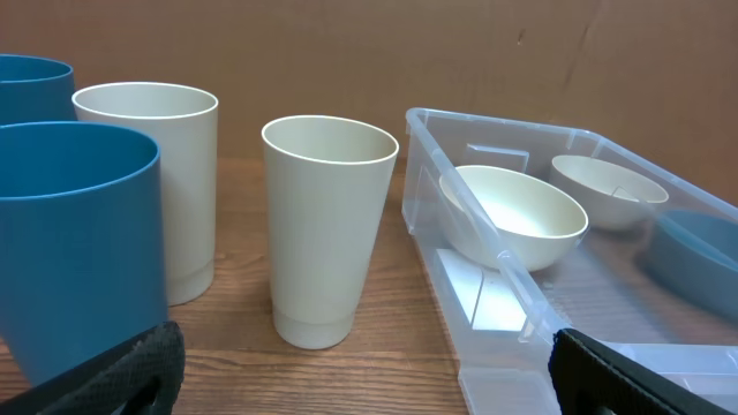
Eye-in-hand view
The distance from the fingertips to the blue bowl located at <690, 257> is forty-three centimetres.
The along-axis distance from the fingertips to the container located at <595, 293> works out to twenty-six centimetres.
The lateral offset of the container located at <595, 293> from the gripper fingertips is twenty-five centimetres to the right.
